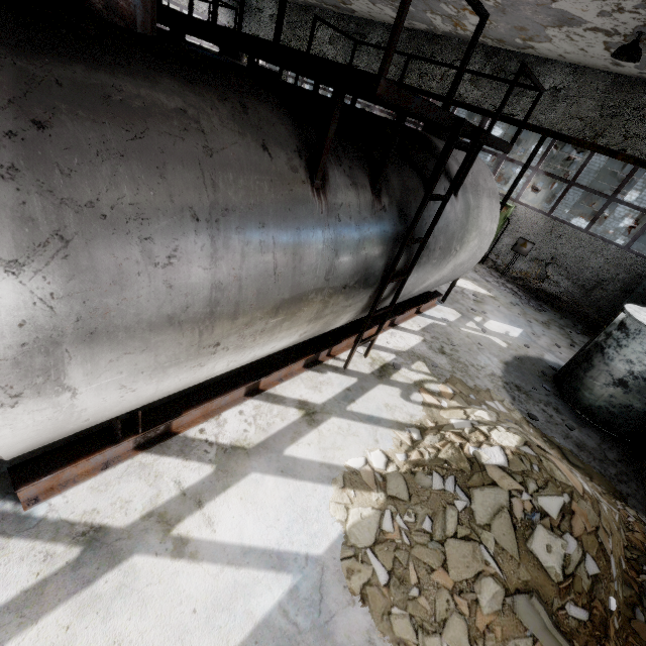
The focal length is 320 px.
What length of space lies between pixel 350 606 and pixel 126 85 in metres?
4.65

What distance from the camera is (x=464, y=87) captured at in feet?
42.1

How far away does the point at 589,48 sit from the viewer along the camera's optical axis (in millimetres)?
9086

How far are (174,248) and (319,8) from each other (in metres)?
20.7

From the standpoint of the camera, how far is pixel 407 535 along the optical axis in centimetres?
369

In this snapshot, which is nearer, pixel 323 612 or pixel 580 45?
pixel 323 612

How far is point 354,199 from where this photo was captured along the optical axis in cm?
359

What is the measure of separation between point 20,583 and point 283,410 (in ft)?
9.61

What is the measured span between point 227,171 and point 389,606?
4272 mm

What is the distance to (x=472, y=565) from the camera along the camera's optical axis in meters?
3.54

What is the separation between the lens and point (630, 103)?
1002cm

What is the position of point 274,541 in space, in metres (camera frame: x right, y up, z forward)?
(-0.51, -2.28, 3.37)

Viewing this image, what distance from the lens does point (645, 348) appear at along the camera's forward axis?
19.9ft

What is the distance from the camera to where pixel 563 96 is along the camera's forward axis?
433 inches

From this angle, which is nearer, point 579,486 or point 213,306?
point 213,306

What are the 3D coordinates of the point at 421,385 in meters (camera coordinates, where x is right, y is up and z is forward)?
(1.87, -1.18, 6.14)

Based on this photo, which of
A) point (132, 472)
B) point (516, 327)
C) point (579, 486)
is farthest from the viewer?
point (516, 327)

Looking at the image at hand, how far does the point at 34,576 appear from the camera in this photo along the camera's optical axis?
265 centimetres

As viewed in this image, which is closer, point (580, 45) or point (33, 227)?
point (33, 227)

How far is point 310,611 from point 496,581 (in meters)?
2.02

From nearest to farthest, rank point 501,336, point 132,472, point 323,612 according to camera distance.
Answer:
point 323,612, point 132,472, point 501,336

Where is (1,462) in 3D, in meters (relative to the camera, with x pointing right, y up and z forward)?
(-3.18, -1.38, 3.19)

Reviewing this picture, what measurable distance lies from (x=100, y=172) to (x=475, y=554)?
4.89 m
